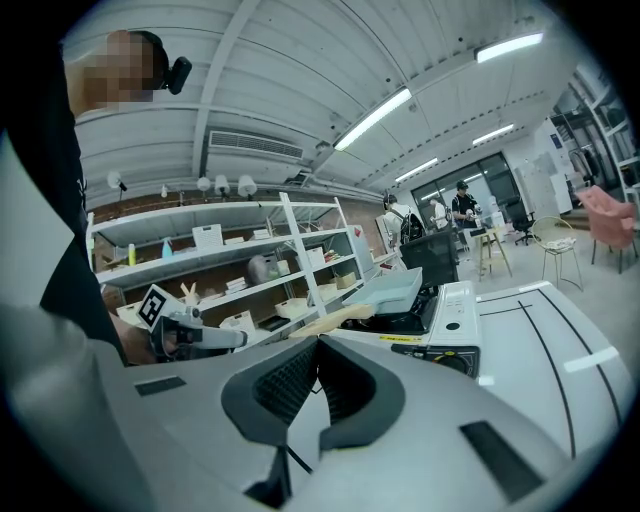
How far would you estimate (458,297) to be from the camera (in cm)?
26.0

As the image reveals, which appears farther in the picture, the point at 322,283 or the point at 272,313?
the point at 322,283

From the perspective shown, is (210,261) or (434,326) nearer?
(434,326)

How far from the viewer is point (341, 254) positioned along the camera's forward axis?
2546 millimetres

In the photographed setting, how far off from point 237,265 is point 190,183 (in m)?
1.26

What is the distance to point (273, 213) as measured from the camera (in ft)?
5.95

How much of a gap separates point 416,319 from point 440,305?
7.3 cm

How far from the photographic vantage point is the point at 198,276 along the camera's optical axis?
1.45m

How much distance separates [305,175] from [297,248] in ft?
4.83

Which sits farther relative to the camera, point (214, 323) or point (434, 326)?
point (214, 323)

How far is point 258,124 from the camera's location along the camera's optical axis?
140.8 centimetres

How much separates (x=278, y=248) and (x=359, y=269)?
50.22 inches

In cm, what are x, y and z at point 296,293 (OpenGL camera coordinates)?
(-35.2, -47.7, -215.9)

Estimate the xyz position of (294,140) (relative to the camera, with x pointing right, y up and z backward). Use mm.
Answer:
(-386, 1771, -1871)

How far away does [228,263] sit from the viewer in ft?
5.55

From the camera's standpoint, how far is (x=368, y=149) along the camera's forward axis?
250.2 centimetres

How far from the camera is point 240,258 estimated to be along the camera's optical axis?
1.73m

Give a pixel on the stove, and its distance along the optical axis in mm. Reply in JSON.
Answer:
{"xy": [449, 319], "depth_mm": 207}

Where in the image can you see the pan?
(392,290)
